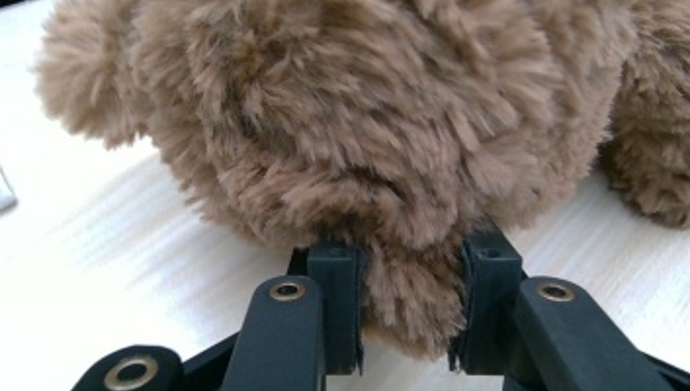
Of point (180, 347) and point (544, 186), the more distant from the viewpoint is point (180, 347).
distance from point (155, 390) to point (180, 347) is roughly 97 mm
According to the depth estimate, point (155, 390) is 55 mm from the camera.
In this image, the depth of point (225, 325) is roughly 148 mm.
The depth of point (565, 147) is 87 mm.
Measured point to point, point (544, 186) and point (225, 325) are 113 mm apart.
